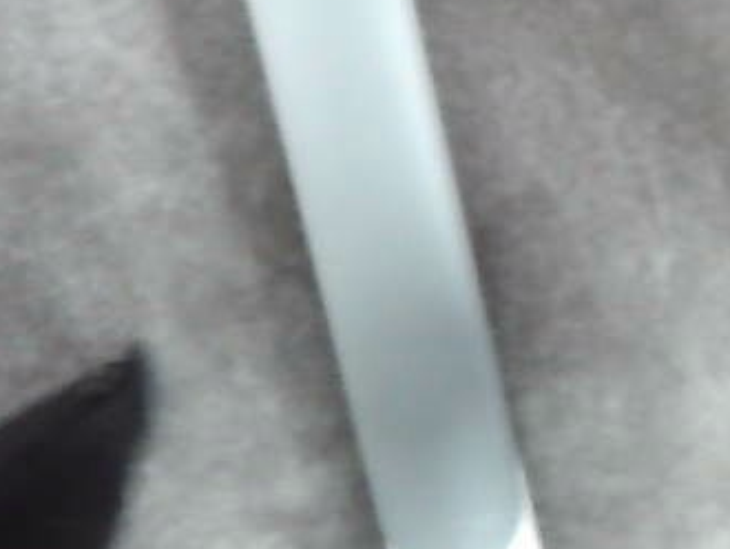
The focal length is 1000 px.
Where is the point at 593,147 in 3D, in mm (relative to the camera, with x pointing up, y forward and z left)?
(17, 131, -31)

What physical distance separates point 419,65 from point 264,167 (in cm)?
2.8

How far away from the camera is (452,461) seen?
12.6 cm

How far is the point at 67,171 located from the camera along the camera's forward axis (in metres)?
0.14

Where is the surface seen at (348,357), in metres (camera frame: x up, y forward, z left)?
(-0.010, 0.128, 0.002)

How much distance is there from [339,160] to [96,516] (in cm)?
4.9

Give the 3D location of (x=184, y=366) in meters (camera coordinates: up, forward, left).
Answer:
(-0.012, 0.140, 0.024)

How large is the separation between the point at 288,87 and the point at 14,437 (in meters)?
0.05

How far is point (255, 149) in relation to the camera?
0.14 m

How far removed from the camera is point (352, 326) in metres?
0.13

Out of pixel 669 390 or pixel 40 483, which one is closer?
pixel 40 483

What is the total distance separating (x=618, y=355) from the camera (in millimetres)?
133

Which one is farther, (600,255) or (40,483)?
(600,255)

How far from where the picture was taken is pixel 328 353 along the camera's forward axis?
0.14 metres

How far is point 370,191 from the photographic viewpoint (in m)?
0.12

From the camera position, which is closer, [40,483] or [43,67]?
[40,483]

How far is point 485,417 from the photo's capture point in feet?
0.42

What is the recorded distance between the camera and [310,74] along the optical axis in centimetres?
12.0

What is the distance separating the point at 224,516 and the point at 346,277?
0.04 metres

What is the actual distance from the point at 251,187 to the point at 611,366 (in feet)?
0.18
